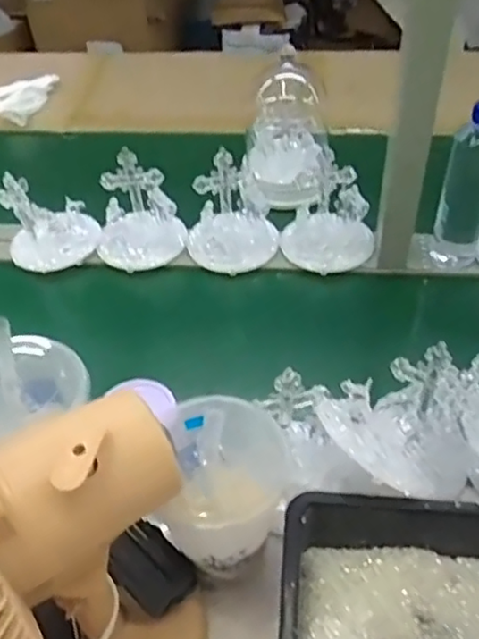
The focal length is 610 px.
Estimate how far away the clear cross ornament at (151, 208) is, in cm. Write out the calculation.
Edge pixels: (126, 146), (126, 272)
Real size: about 17.4 cm
Size in the image = 272 - 146 = 126 px
Distance = focal length * real size / size in the image = 610 * 17.4 / 126 = 84.2 cm
